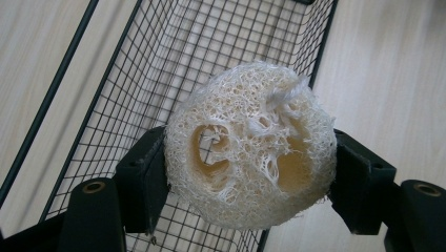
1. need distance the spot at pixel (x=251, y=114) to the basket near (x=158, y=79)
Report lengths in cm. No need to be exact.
20
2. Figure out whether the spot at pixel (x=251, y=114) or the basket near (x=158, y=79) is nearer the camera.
spot at pixel (x=251, y=114)
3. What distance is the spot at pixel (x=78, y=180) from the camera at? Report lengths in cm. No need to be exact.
23
